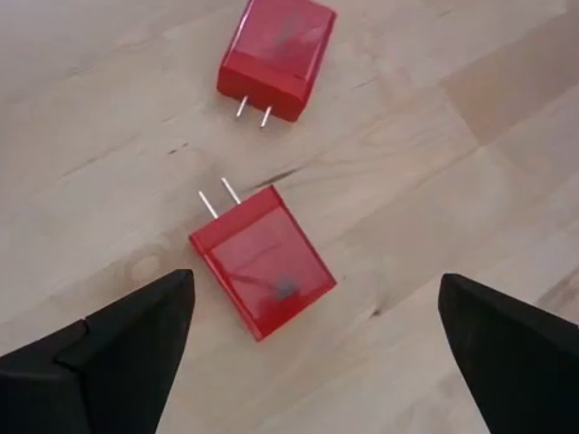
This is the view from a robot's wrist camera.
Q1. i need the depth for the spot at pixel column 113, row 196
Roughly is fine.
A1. 8 in

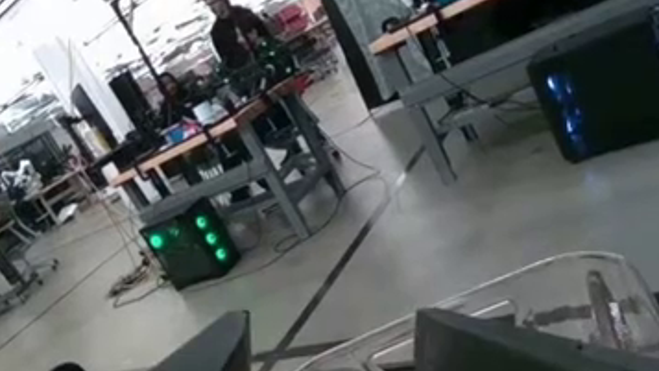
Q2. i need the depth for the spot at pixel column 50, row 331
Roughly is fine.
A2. 169 in

